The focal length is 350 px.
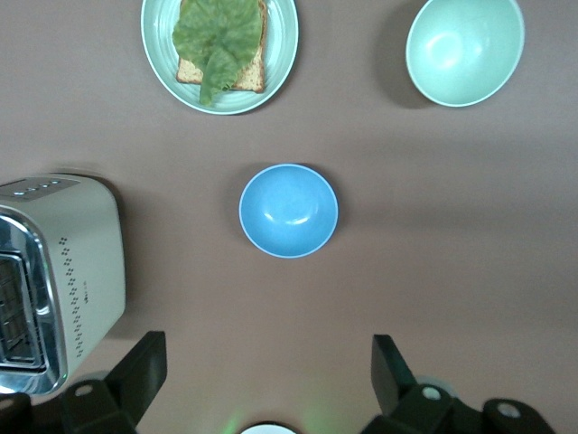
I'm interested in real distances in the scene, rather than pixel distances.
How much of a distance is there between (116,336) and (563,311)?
29.98 inches

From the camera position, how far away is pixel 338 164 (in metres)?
0.51

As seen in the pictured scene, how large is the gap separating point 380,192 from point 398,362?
0.42 meters

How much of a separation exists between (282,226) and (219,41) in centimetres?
26.2

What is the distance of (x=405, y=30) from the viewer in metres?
0.45

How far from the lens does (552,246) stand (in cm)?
53.8

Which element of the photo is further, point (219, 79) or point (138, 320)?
point (138, 320)

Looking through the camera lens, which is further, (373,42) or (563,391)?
(563,391)

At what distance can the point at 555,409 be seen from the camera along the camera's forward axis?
0.63 m

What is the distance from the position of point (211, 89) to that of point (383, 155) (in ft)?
0.83

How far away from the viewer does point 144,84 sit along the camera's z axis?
48.3 centimetres

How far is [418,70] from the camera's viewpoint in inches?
17.46

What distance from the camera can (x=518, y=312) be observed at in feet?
1.89

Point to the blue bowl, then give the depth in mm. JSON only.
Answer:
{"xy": [287, 210], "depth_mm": 522}

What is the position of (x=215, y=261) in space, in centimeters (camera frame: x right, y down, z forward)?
(-12.3, 6.6, 56.6)

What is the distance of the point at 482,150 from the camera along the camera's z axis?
497mm

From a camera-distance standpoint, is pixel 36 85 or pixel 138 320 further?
pixel 138 320

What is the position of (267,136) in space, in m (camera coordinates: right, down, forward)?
(-0.035, -0.120, 0.503)
